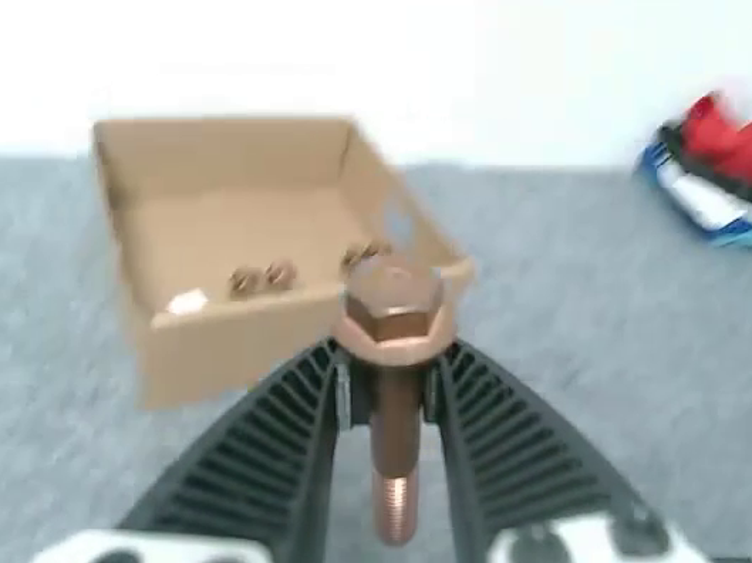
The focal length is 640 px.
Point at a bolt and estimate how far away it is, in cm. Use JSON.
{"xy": [395, 324], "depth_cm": 11.4}
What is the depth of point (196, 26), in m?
0.473
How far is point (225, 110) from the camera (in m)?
0.521
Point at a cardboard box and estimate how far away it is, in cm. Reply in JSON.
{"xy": [209, 196], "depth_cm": 49.0}
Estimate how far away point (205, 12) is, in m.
0.469
